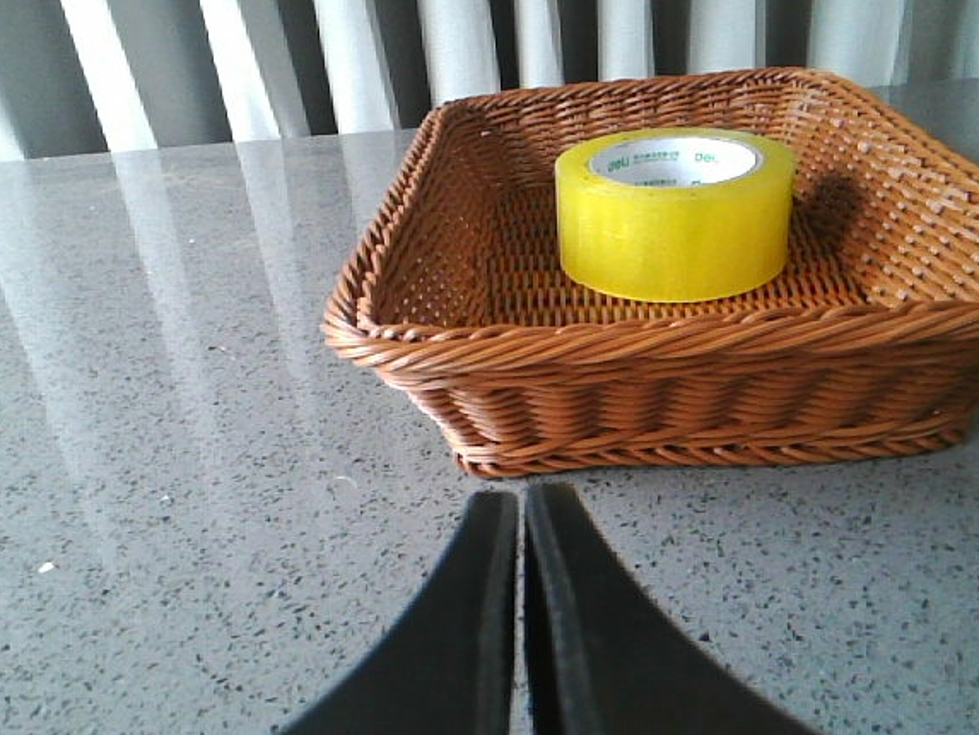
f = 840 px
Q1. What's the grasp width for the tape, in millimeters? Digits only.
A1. 107

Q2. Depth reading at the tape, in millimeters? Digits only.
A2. 356

